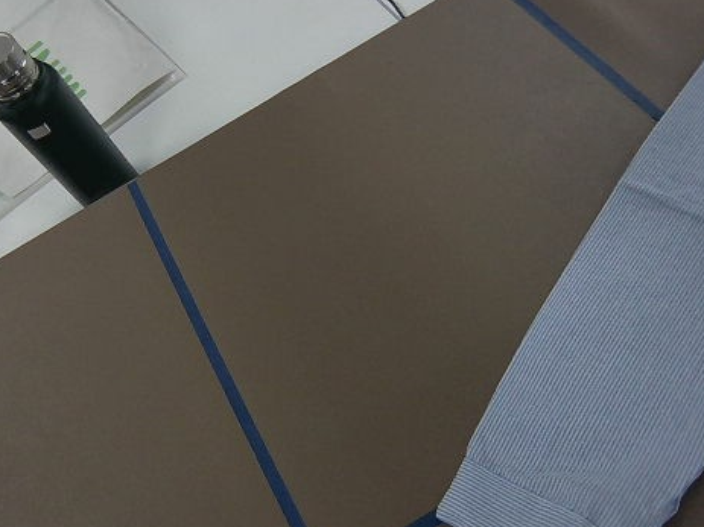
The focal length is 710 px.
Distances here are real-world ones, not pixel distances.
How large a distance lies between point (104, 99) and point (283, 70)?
23.1cm

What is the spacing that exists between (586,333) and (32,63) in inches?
20.62

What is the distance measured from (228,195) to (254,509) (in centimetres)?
27.4

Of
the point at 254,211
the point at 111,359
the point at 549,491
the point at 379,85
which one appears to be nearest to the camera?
the point at 549,491

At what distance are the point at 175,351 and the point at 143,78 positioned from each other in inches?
17.59

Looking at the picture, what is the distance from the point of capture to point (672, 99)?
1.914 feet

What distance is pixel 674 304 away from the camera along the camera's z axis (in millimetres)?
503

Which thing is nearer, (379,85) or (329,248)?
(329,248)

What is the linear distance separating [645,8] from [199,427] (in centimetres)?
51.9

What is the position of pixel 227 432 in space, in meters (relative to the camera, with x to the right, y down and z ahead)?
(-0.093, 0.126, 0.523)

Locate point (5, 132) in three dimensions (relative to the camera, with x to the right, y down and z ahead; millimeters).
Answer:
(-438, -166, 870)

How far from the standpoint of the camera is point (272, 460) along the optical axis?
1.663ft

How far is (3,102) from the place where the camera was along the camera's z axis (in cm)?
62.0

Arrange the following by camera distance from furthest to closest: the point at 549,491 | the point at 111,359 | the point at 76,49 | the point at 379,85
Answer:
the point at 76,49
the point at 379,85
the point at 111,359
the point at 549,491

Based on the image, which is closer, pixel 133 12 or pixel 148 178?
pixel 148 178

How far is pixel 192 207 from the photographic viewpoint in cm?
63.0

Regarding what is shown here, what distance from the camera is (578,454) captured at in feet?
1.53

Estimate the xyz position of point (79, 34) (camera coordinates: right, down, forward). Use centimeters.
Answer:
(-37.0, -31.2, 94.0)

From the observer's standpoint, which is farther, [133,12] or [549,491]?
[133,12]

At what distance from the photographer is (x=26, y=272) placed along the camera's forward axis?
0.63m

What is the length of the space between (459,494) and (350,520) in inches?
2.97

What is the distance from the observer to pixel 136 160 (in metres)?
0.81

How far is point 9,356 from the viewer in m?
0.59
